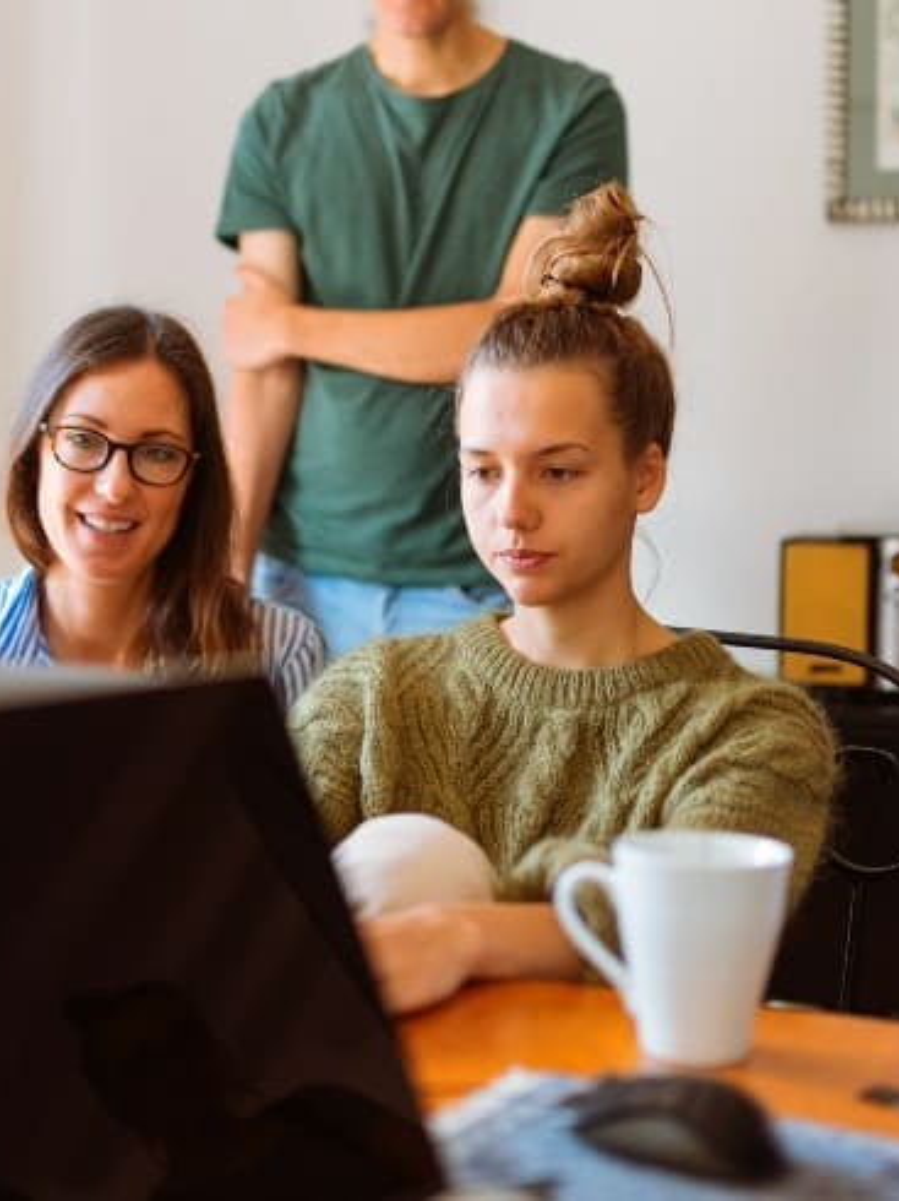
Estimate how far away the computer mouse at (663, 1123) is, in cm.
75.5
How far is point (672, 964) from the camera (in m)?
0.897
